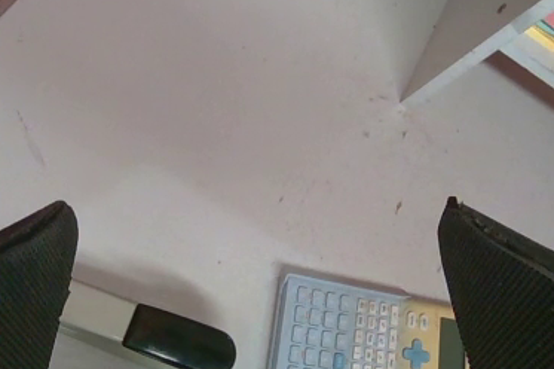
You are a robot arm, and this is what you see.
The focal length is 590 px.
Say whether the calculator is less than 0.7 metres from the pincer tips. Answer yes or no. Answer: Yes
